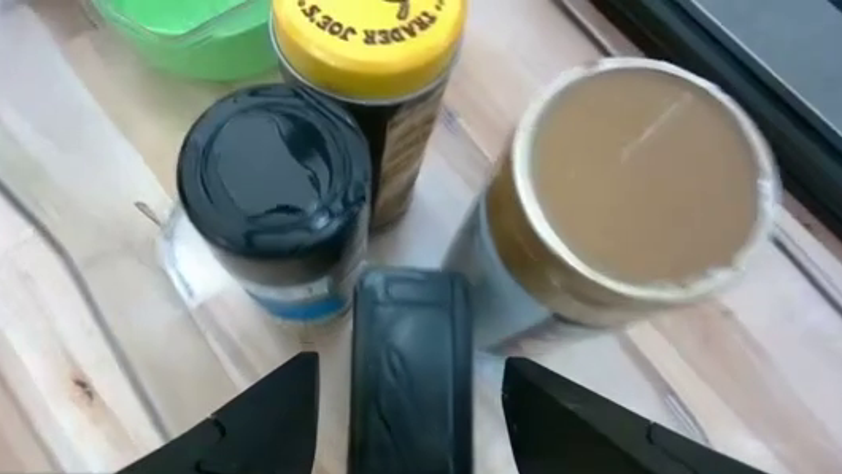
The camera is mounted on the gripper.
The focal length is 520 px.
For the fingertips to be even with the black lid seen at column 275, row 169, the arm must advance 0.023 m.
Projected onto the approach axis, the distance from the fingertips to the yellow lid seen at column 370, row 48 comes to 0.038 m.
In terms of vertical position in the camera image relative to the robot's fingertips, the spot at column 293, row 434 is further down.
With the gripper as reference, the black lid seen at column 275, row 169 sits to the left.
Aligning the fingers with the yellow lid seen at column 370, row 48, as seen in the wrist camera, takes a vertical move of 0.066 m up.
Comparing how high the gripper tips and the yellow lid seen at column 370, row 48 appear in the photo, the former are lower.
